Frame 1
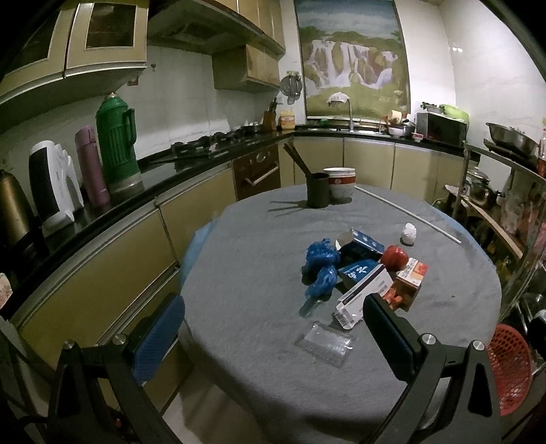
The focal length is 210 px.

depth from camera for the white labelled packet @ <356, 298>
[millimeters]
303 mm.
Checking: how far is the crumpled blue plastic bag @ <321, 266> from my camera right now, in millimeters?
378 mm from the camera.
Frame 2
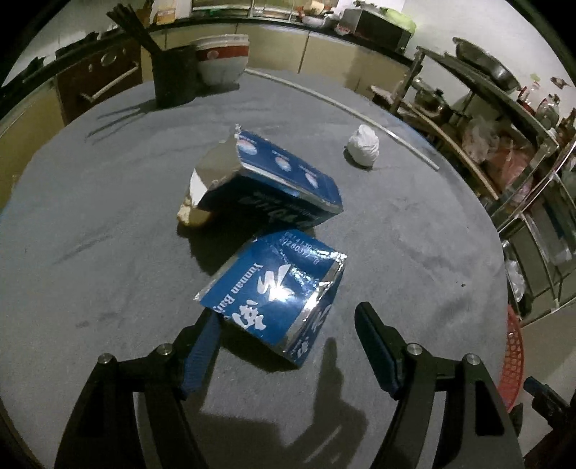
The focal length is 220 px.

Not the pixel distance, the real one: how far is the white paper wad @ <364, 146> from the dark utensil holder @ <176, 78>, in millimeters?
approx 308 mm
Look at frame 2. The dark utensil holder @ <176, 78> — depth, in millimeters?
Roughly 240 mm.
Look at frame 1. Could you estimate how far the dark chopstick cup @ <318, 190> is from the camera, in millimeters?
The depth is 655 mm.
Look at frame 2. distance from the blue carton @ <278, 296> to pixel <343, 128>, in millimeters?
Best guess: 315 mm.
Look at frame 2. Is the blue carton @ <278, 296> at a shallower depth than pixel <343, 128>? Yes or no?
yes
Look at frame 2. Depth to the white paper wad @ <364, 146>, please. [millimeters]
Looks like 242 mm.
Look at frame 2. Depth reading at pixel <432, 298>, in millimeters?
That's 180 mm.
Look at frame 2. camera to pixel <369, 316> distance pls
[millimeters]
100 mm.
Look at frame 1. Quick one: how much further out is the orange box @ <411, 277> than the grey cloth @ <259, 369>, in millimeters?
Around 60 mm, I think.
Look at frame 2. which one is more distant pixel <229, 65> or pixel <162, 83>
I'd go with pixel <229, 65>.
